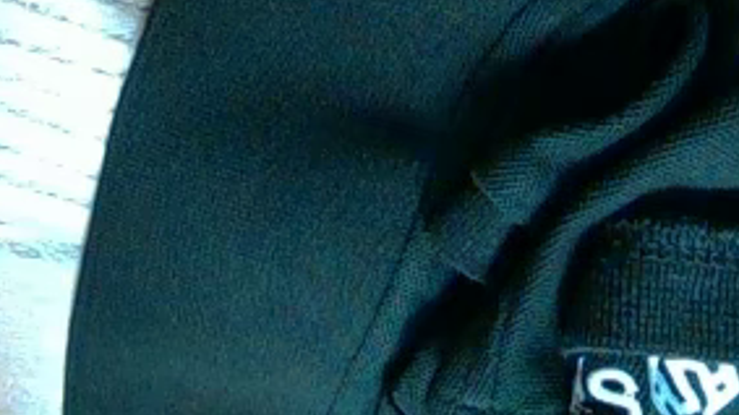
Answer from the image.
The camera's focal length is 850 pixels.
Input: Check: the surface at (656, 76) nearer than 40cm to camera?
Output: yes
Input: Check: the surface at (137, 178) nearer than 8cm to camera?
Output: no
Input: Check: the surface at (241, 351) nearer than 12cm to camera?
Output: no
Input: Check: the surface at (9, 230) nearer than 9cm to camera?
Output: no
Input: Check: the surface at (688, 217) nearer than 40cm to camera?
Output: yes
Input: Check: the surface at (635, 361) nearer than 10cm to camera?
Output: no
